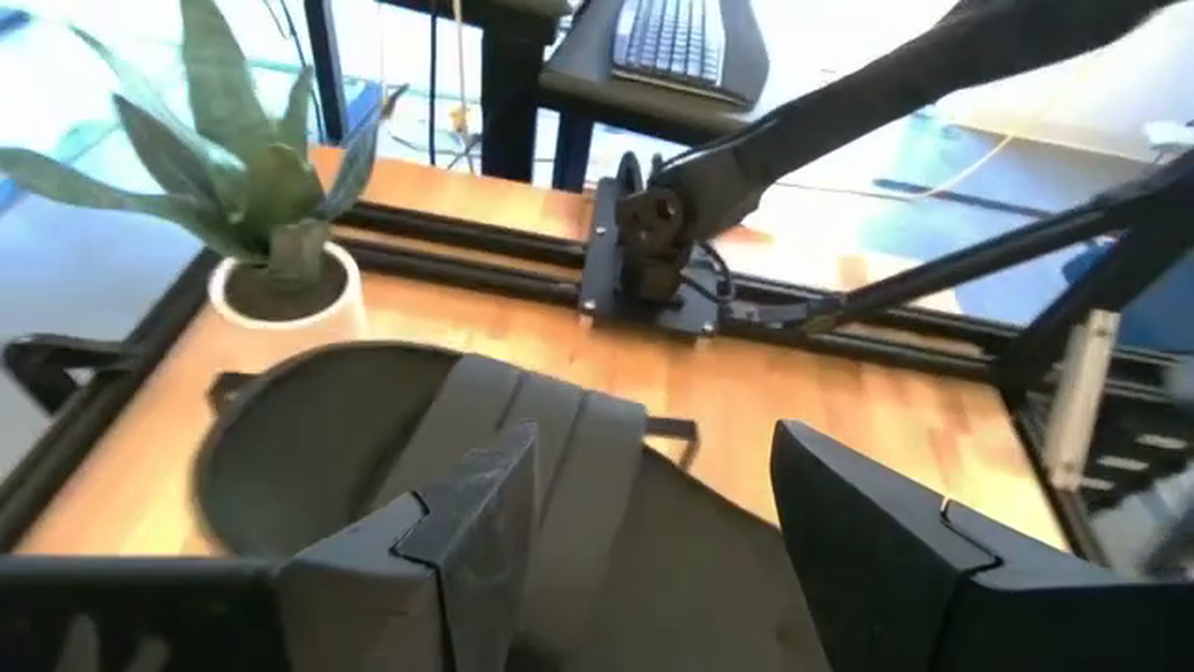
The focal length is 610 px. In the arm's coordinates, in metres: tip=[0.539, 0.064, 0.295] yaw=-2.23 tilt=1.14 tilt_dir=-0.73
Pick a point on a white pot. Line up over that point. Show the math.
White pot: at (267, 333)
Where the gripper would land: below the picture
Error right in the picture: about -0.201 m
Error up in the picture: about 0.224 m
Picture right, in the arm's axes = (cos(yaw), sin(yaw)) = (cos(-2.23), sin(-2.23)) = (-0.612, -0.790)
Picture up, in the arm's axes = (-sin(yaw), cos(yaw)) = (0.790, -0.612)
Move = error right * picture right + error up * picture up = -0.201 * (-0.612, -0.790) + 0.224 * (0.790, -0.612) = (0.300, 0.022) m
New position = tip + move = (0.539, 0.064) + (0.300, 0.022) = (0.839, 0.086) m
Length of the move = sqrt(0.300^2 + 0.022^2) = 0.301 m
Lined up before the move (within 0.02 m)? 0.301 >= 0.02, so no
